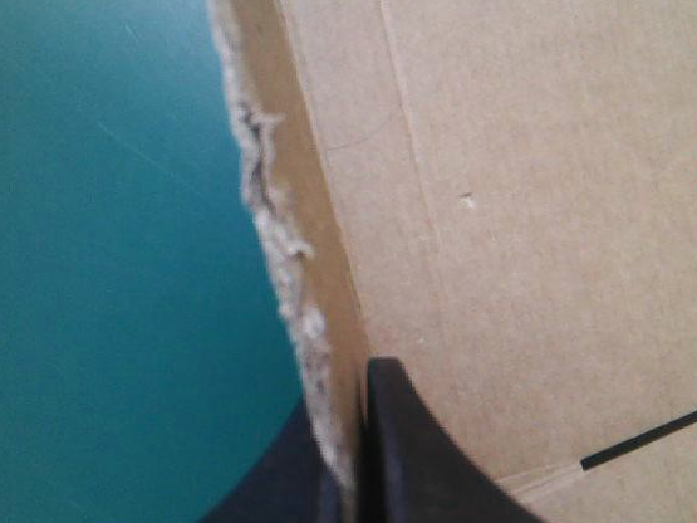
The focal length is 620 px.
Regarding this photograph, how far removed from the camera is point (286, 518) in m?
0.070

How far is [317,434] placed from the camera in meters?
0.089

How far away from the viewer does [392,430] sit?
90 millimetres

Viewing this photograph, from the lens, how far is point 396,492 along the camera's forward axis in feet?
0.248

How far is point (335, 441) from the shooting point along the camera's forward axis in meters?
0.088

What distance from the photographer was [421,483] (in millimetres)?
76

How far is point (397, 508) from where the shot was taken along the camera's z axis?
0.236 ft

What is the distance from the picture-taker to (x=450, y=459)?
83 millimetres

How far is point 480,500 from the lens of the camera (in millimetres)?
72
